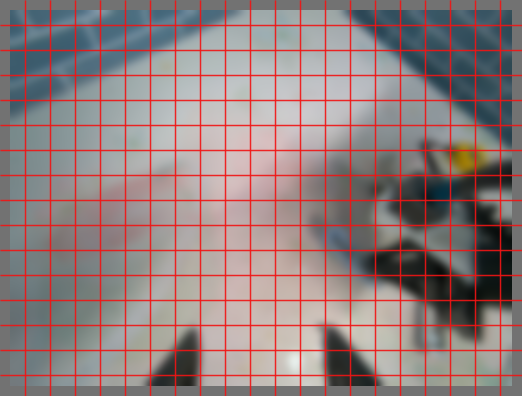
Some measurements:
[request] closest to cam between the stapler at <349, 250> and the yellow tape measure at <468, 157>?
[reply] the stapler
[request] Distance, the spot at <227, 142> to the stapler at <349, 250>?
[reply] 23.8 cm
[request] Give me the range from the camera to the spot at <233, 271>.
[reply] 26.3 cm
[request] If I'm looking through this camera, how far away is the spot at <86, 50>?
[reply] 33.8 cm
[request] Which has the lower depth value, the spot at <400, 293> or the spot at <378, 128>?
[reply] the spot at <400, 293>
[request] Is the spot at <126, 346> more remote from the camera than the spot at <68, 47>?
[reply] no
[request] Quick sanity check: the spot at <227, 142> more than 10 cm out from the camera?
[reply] yes
